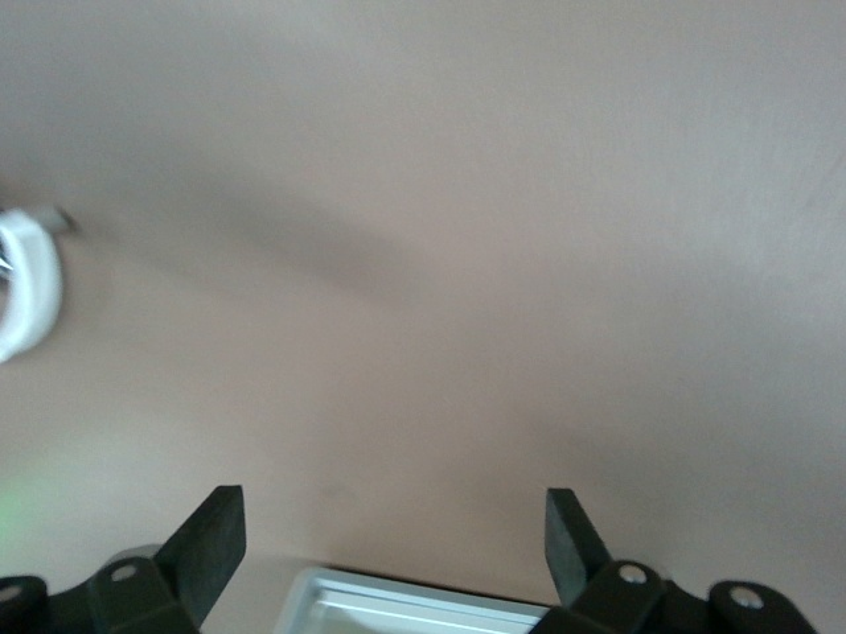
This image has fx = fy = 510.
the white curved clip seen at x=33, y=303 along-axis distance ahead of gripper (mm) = 189
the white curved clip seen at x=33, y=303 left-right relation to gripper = left
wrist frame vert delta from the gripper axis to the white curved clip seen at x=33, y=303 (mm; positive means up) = 59
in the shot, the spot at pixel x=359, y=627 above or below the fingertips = below
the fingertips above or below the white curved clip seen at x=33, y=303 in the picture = below
